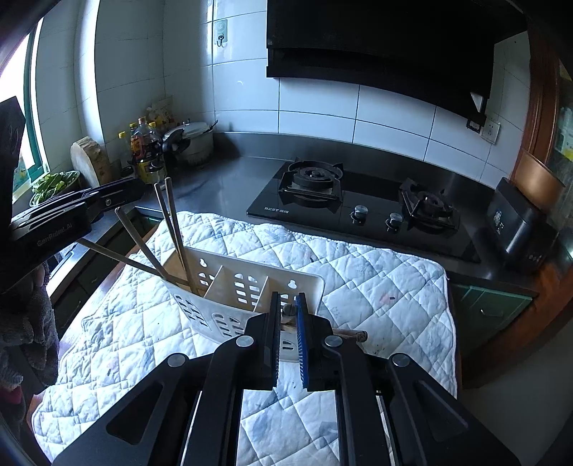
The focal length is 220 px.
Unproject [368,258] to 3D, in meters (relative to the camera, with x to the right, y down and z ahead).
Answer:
(0.180, 0.031, 0.456)

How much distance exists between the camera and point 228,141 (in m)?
0.941

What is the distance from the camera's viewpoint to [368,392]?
5.2 cm

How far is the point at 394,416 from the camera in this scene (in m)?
0.048

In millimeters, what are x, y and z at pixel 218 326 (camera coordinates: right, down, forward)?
(-85, 104, 260)

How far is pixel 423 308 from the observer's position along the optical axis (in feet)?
1.168

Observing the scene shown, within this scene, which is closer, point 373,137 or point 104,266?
point 104,266

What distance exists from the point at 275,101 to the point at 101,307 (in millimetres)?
939

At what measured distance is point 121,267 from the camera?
0.428 meters

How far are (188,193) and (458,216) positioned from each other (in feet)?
3.081

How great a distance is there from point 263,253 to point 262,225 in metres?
0.099

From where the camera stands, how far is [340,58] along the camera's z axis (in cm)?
56.4

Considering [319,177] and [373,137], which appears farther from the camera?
[373,137]

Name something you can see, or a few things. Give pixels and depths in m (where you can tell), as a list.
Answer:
- quilted cloth (376, 283): 0.406 m
- utensil handle (287, 310)
- white caddy (247, 290): 0.294 m

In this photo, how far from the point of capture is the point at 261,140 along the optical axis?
0.906m

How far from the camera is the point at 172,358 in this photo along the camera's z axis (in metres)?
0.065

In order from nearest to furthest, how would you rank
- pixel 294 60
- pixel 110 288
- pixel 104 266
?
pixel 110 288, pixel 104 266, pixel 294 60

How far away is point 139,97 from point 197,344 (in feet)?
3.612
